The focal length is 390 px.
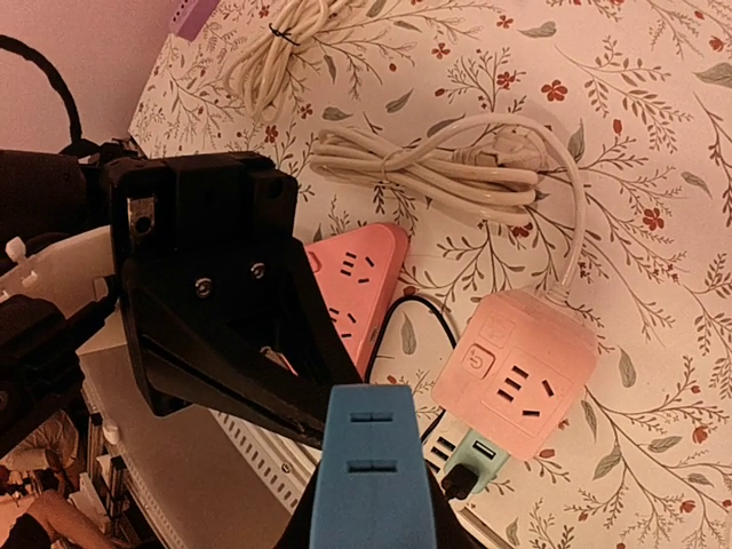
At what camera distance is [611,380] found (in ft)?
0.683

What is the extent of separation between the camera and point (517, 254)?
0.791ft

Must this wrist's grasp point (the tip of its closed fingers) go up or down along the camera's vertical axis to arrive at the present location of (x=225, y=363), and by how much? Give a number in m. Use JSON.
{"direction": "up", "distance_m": 0.028}

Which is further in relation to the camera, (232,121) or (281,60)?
(232,121)

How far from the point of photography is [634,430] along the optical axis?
19.8 centimetres

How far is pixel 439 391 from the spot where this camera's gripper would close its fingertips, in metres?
0.089

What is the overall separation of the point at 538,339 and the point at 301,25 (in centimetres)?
31.9

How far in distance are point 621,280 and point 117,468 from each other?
84.2 centimetres

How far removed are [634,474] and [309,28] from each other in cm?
43.8

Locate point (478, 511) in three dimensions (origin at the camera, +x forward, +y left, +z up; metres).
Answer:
(0.254, -0.085, -0.184)

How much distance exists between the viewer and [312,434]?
0.100 metres

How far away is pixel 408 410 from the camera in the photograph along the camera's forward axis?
6.7 centimetres

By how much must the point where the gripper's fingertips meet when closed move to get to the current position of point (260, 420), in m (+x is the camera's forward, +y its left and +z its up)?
(0.013, 0.033, 0.009)

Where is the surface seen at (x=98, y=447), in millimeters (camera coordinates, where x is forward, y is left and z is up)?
(668, 601, -392)

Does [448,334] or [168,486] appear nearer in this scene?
[448,334]

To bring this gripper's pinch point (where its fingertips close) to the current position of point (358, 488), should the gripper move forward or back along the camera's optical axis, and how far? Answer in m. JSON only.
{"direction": "back", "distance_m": 0.043}

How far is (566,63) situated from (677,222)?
5.00 inches

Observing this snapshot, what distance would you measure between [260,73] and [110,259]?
284 millimetres

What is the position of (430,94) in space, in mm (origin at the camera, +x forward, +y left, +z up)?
(269, -47, 133)

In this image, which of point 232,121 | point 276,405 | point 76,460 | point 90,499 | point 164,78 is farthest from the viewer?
point 76,460

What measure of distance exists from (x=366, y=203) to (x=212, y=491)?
42.0 centimetres

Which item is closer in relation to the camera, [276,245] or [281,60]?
[276,245]

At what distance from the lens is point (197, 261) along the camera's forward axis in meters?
0.118

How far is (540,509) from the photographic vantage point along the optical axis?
0.229 m

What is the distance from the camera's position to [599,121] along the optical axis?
20.7 centimetres

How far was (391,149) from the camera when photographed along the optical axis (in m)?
0.262

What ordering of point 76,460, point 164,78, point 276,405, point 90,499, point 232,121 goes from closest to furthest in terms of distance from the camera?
1. point 276,405
2. point 232,121
3. point 164,78
4. point 90,499
5. point 76,460
